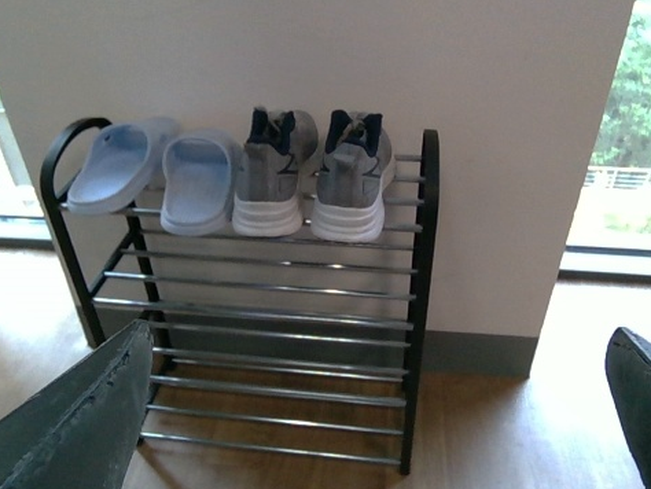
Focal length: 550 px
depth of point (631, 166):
46.4 inches
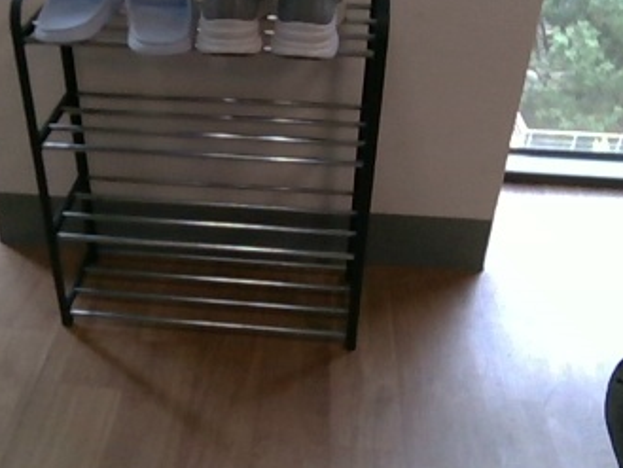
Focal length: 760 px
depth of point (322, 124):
49.5 inches
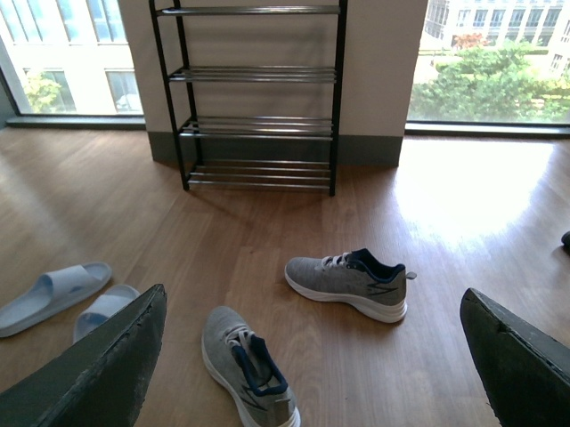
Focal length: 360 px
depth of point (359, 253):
29.0 inches
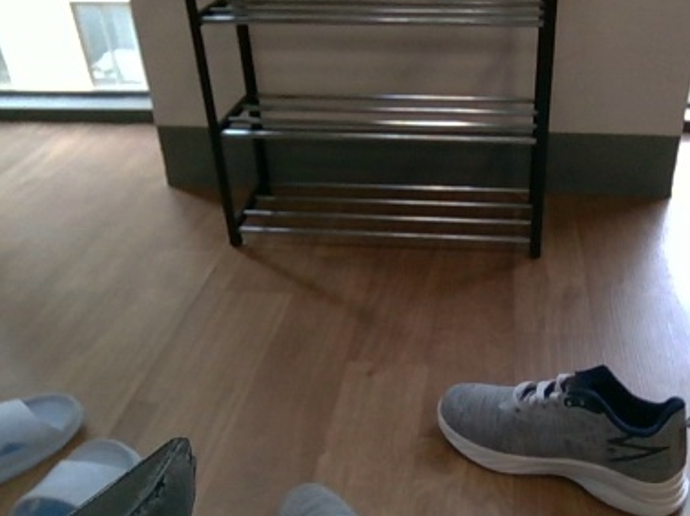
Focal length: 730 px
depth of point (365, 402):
33.6 inches
